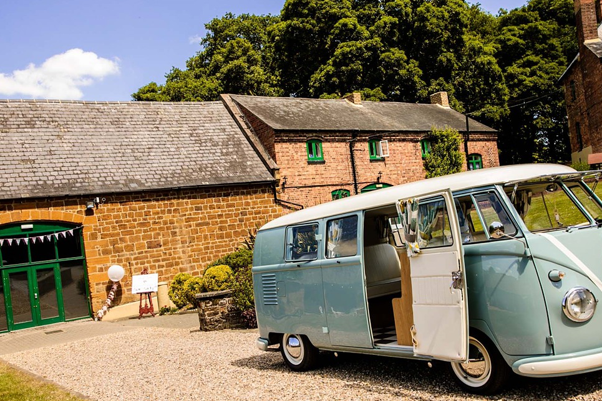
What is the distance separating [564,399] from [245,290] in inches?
362

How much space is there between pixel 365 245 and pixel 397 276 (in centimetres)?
70

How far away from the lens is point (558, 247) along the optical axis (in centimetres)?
566

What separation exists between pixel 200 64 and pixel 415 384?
154ft

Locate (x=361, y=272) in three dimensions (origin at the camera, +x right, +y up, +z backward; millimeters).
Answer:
(761, -904, -7337)

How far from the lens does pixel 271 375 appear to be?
8531 millimetres

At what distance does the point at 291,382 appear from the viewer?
792cm

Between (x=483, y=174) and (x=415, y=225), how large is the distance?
3.02 ft

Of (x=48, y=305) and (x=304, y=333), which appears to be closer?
(x=304, y=333)

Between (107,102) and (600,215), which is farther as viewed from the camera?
(107,102)

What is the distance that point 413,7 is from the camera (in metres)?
41.6

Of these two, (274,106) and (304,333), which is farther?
(274,106)

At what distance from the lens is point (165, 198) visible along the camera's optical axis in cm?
2195

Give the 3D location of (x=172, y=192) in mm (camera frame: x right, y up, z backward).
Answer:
(-4841, 322, -22080)

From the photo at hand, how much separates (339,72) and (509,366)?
115 ft

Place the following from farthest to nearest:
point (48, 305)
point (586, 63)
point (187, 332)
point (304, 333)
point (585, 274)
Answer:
1. point (586, 63)
2. point (48, 305)
3. point (187, 332)
4. point (304, 333)
5. point (585, 274)

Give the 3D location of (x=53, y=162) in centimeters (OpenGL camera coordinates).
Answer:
(-894, 139, -2127)

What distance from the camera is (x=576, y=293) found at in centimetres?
551

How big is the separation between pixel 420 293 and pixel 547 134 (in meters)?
44.2

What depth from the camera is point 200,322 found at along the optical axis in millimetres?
14302

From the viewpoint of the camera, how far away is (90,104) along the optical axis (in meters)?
24.5

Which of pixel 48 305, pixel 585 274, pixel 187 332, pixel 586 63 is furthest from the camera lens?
pixel 586 63

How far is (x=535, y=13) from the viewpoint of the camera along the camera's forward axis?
145 feet
